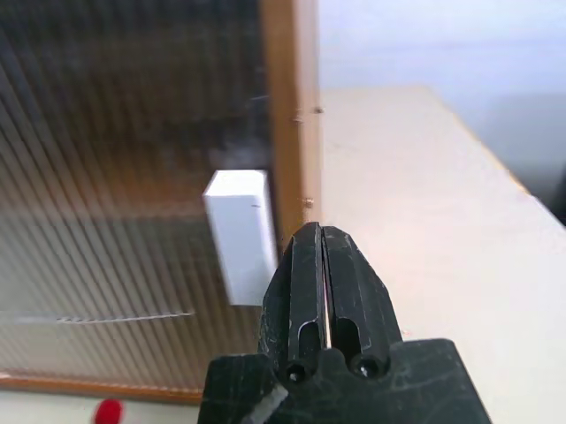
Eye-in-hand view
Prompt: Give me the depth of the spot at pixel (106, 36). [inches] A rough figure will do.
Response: 5

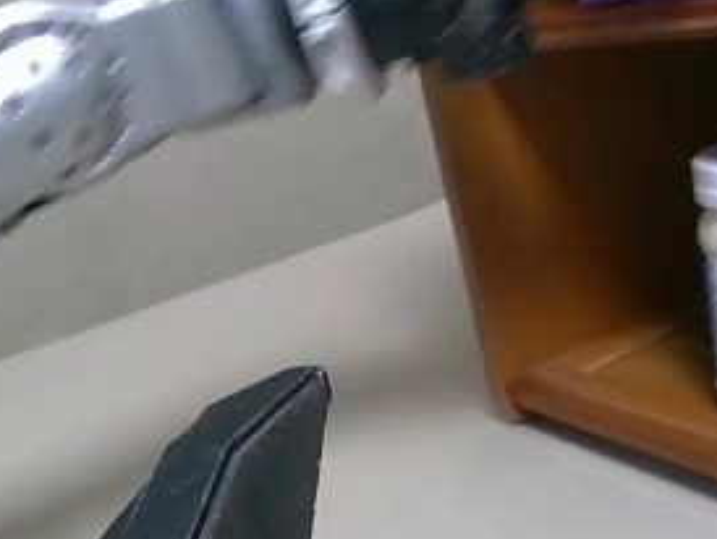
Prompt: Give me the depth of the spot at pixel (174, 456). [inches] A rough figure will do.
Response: 3

